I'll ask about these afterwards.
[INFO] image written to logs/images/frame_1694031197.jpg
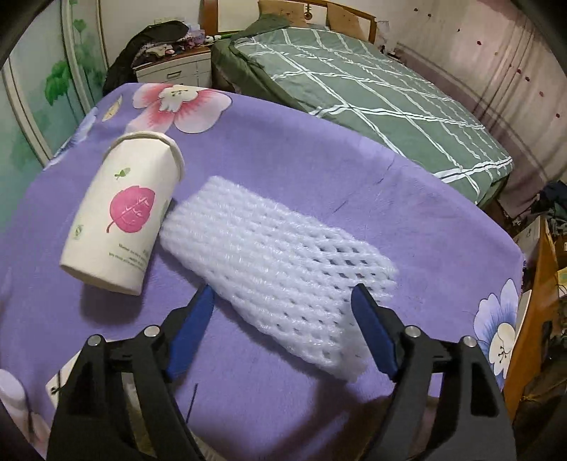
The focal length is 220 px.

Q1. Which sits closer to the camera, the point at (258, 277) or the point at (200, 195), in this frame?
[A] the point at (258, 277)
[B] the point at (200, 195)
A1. [A] the point at (258, 277)

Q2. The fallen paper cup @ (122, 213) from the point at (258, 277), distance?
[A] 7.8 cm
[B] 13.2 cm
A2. [A] 7.8 cm

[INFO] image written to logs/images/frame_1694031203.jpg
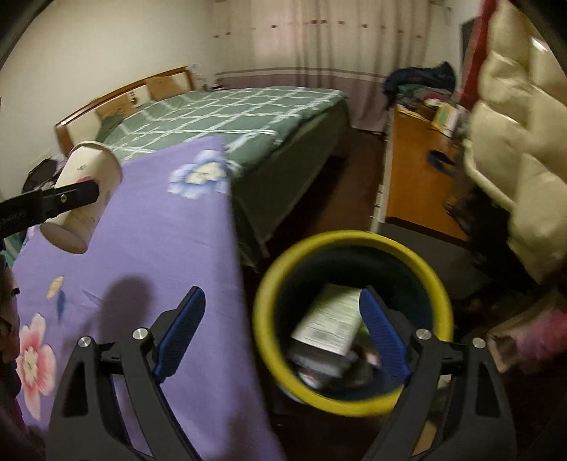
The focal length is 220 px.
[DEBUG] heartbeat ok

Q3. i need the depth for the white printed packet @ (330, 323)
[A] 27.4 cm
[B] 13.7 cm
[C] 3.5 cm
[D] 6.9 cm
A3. [A] 27.4 cm

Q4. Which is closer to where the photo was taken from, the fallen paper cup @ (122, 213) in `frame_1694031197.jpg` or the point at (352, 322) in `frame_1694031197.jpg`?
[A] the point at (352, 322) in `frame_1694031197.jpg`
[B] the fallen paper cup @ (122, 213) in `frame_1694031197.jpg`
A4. [B] the fallen paper cup @ (122, 213) in `frame_1694031197.jpg`

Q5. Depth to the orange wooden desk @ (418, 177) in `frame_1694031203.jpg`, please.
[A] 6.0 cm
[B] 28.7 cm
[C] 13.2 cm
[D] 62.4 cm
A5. [D] 62.4 cm

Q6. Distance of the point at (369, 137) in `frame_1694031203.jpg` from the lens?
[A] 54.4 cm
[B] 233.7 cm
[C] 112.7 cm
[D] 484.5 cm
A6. [B] 233.7 cm

